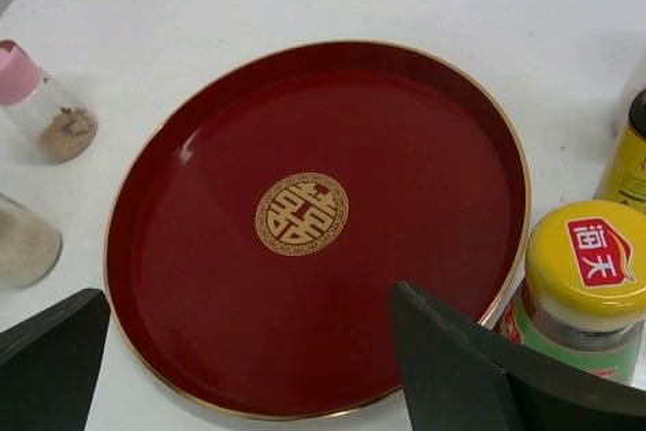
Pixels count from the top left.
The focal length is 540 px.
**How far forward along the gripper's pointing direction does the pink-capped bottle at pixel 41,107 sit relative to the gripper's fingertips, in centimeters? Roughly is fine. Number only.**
31

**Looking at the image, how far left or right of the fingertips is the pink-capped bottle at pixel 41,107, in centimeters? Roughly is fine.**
19 left

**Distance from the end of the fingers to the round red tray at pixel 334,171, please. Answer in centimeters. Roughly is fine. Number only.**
27

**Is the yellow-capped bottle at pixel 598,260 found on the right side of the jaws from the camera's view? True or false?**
true

